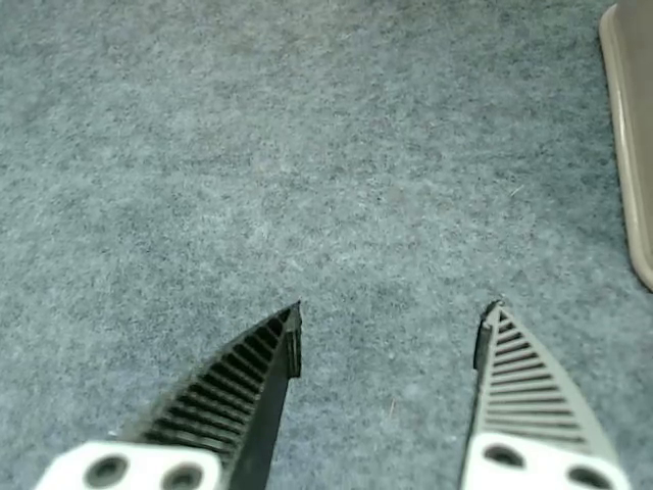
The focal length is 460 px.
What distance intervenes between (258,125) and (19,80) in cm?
15.7

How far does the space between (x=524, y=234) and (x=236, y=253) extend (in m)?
0.114

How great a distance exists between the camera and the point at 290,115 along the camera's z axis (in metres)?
0.220

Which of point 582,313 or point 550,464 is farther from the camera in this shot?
point 582,313

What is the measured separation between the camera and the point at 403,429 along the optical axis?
0.151 meters

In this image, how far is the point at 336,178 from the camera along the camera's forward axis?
0.200 m

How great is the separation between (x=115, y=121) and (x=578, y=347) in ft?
0.757

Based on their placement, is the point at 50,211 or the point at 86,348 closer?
the point at 86,348

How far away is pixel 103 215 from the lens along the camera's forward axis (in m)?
0.213

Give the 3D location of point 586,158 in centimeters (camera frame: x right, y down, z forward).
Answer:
(10.3, -3.3, 18.3)

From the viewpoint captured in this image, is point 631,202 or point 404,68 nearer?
point 631,202

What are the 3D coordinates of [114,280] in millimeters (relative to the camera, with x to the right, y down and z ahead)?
(-90, 16, 196)

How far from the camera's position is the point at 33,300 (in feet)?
0.653

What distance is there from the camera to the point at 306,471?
0.150 m

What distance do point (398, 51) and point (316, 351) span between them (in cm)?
15.0

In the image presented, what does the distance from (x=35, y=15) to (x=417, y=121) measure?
0.854 ft

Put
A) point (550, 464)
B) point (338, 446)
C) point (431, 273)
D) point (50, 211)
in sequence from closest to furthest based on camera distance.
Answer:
1. point (550, 464)
2. point (338, 446)
3. point (431, 273)
4. point (50, 211)

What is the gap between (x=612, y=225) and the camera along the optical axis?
0.169 metres

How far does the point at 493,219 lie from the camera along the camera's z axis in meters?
0.179

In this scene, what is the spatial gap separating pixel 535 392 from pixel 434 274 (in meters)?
0.089

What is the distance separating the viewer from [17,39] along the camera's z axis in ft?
0.937

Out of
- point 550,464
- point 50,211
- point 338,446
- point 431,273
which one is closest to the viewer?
point 550,464

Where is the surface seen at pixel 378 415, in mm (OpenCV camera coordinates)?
(17, 58, 154)
